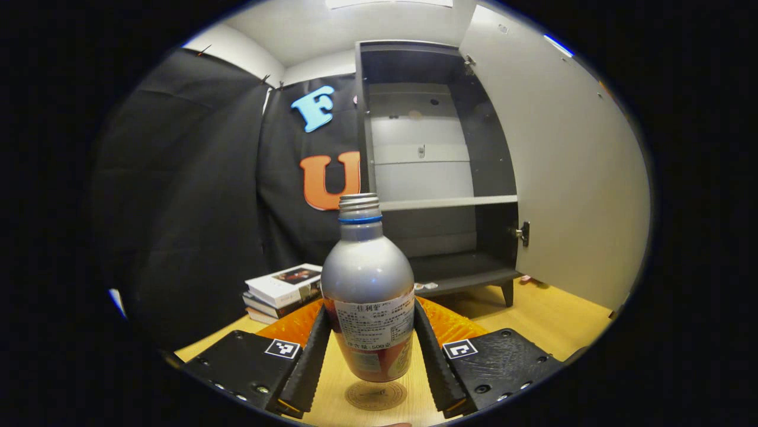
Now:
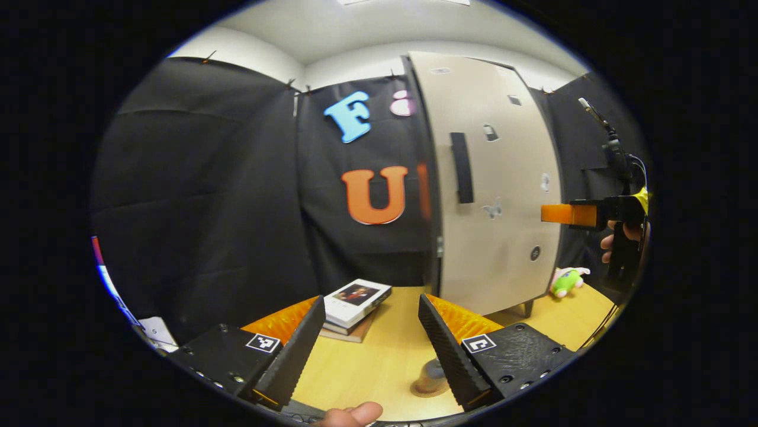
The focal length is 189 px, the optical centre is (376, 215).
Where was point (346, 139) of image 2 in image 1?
[308, 128]
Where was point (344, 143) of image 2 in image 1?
[306, 132]
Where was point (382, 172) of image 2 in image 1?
[340, 157]
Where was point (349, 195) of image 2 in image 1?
[306, 180]
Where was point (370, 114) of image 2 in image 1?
[333, 105]
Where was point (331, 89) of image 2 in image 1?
[302, 85]
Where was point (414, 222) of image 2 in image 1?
hidden
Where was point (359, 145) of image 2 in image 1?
[319, 134]
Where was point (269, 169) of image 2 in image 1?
[231, 154]
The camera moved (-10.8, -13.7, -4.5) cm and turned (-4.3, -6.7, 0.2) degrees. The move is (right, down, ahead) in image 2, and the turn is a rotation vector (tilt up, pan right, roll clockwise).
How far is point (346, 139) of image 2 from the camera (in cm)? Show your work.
In image 1: (308, 128)
Lens distortion: too large to triangulate
Depth: about 88.1 cm
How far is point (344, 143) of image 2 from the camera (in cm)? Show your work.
In image 1: (306, 132)
Lens distortion: too large to triangulate
Depth: about 88.5 cm
